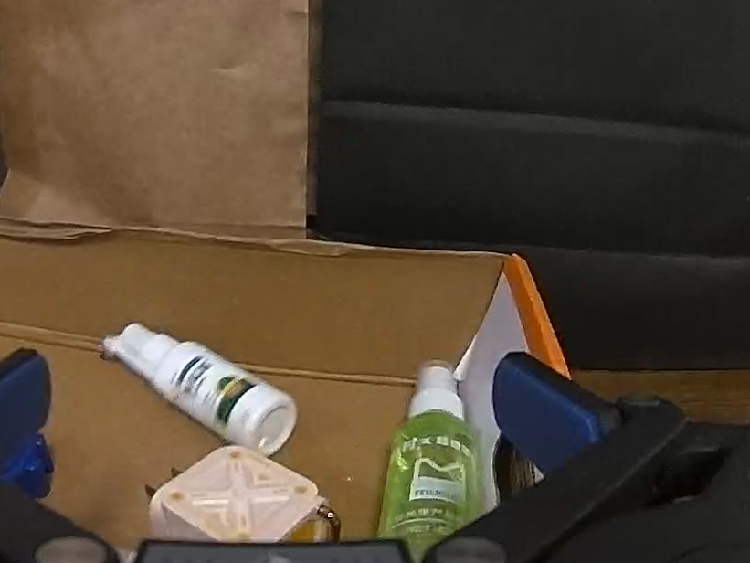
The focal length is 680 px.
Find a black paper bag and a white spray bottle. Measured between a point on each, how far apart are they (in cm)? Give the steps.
Black paper bag: at (575, 30), depth ≈ 27.9 cm
White spray bottle: at (202, 387), depth ≈ 26.7 cm
Gap in the image plane ≈ 22.4 cm
Depth gap = 27.9 - 26.7 = 1.2 cm
Total distance = √(gap in the image plane² + depth gap²) = √(22.4² + 1.2²) = 22.4 cm
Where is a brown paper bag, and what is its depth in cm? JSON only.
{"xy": [154, 30], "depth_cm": 35.7}
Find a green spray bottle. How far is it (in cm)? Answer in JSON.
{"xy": [433, 464], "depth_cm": 21.3}
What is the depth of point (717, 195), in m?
0.28
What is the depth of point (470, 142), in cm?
30.1
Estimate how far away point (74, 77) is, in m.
0.38
